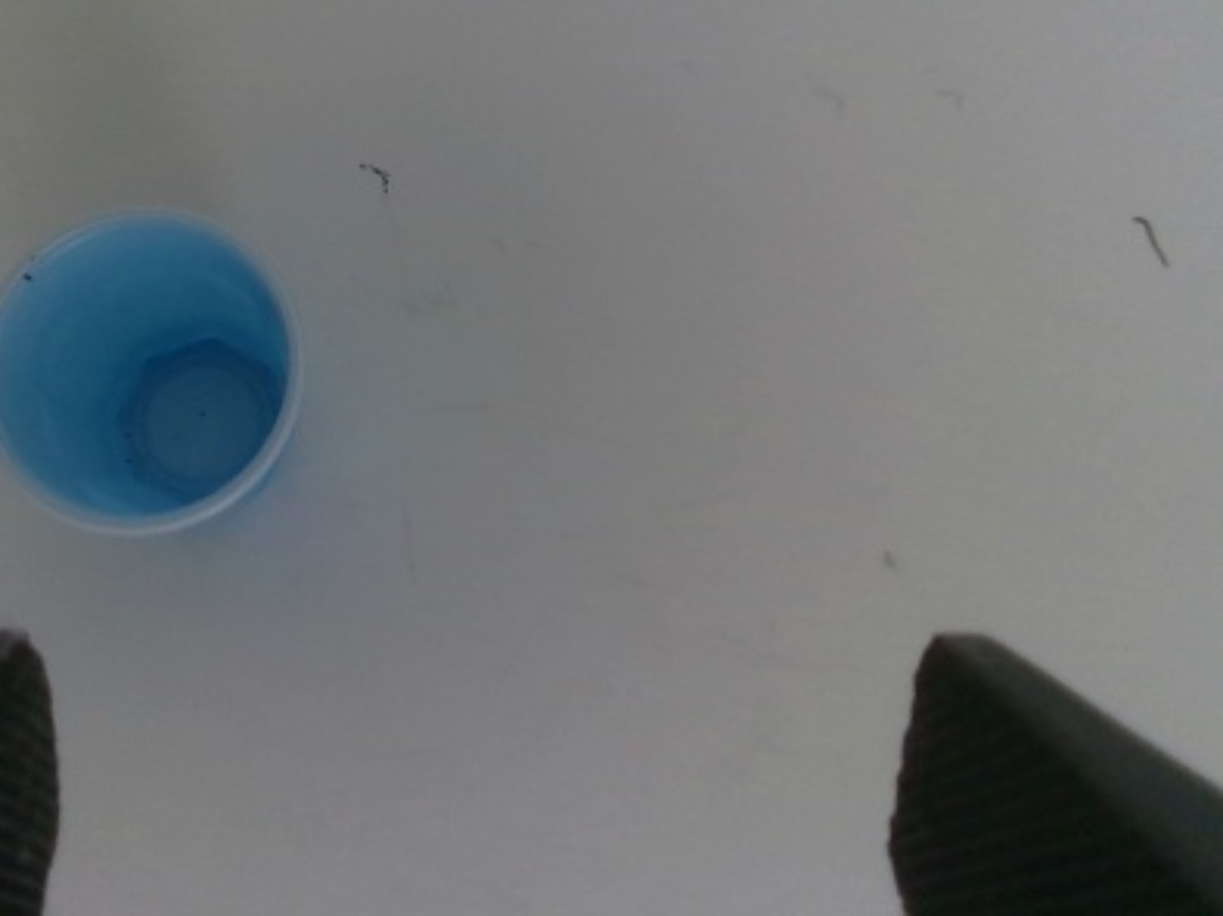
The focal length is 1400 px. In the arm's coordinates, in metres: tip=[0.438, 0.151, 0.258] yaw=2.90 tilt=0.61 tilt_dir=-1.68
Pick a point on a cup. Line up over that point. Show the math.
Cup: pixel (138, 374)
Going straight down, the gripper lands at: (521, 722)
Error right in the picture ~ -0.101 m
Error up in the picture ~ 0.091 m
Picture right, in the arm's axes = (cos(yaw), sin(yaw)) = (cos(2.90), sin(2.90)) = (-0.971, 0.239)
Picture up, in the arm's axes = (-sin(yaw), cos(yaw)) = (-0.239, -0.971)
Move = error right * picture right + error up * picture up = -0.101 * (-0.971, 0.239) + 0.091 * (-0.239, -0.971) = (0.076, -0.112) m
New position = tip + move = (0.438, 0.151) + (0.076, -0.112) = (0.514, 0.039) m
Distance to move = sqrt(0.076**2 + (-0.112)**2) = 0.135 m
Lined up already (within 0.02 m)? 0.135 >= 0.02, so no
